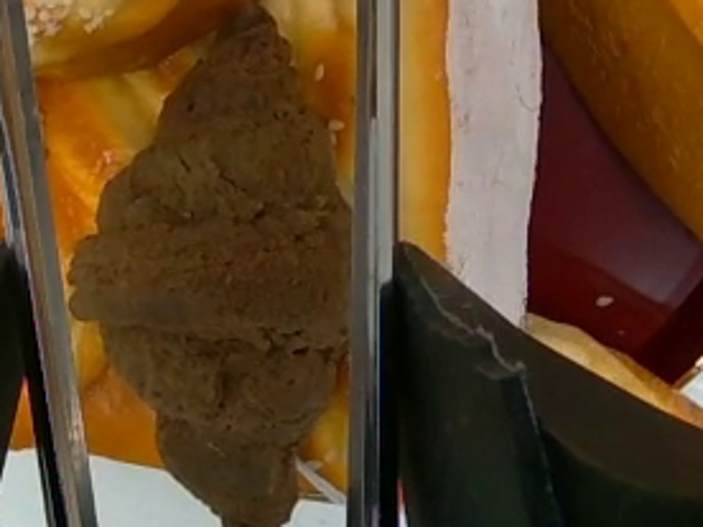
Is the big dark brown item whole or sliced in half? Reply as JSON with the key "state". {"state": "whole"}
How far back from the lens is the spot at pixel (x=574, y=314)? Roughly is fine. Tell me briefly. 343 millimetres, roughly.
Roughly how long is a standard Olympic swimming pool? An Olympic swimming pool is 50 metres long.
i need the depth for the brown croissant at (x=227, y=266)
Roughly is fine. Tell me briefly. Looks like 204 millimetres.
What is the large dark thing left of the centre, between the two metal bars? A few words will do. A dark brown croissant
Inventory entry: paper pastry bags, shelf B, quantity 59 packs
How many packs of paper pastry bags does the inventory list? 59 packs
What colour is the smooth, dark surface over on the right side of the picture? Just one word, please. Red
